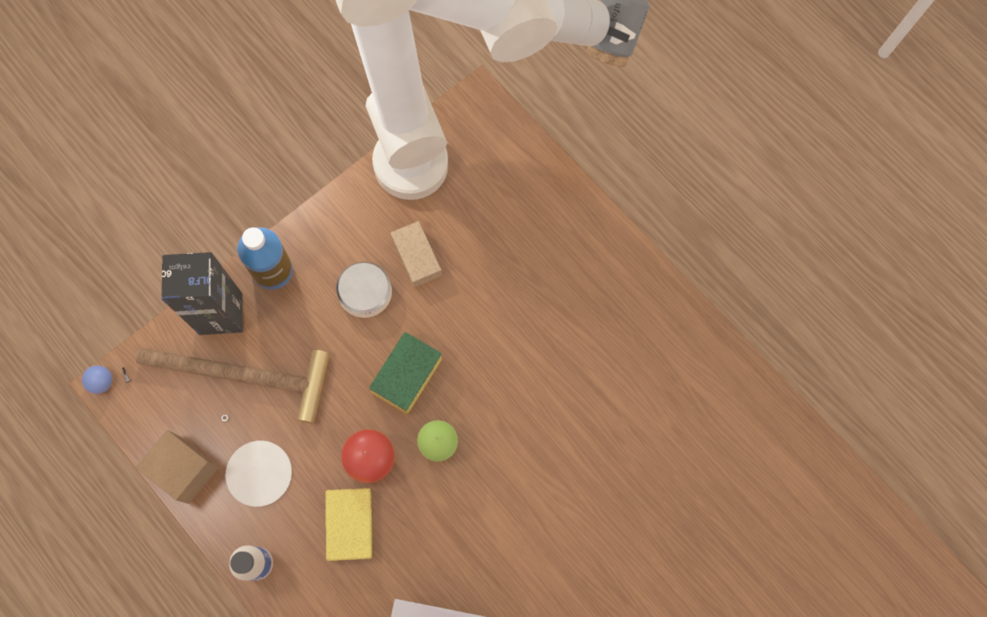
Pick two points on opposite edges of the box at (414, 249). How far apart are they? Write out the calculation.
Real size ≈ 9.7 cm
Endpoints: (404, 227), (428, 281)
Size in pixels = √((428 - 404)² + (281 - 227)²) = 59 px
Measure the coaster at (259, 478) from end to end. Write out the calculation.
Real size ≈ 9.7 cm
Endpoints: (259, 441), (259, 506)
Size in pixels = 506 - 441 = 65 px
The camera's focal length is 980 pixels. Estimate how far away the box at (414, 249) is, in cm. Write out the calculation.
Distance from the camera = focal length · real size / size in pixels = 980 · 9.7 / 59 = 161.1 cm
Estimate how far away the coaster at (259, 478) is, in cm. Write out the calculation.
Distance from the camera = focal length · real size / size in pixels = 980 · 9.7 / 65 = 146.2 cm
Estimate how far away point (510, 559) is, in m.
1.455
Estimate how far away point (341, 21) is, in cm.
240.2
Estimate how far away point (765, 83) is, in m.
2.396
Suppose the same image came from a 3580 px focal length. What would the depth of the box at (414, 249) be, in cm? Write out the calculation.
Distance from the camera = focal length · real size / size in pixels = 3580 · 9.7 / 59 = 588.6 cm
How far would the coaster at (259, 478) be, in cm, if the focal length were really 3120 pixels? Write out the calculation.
Distance from the camera = focal length · real size / size in pixels = 3120 · 9.7 / 65 = 465.6 cm
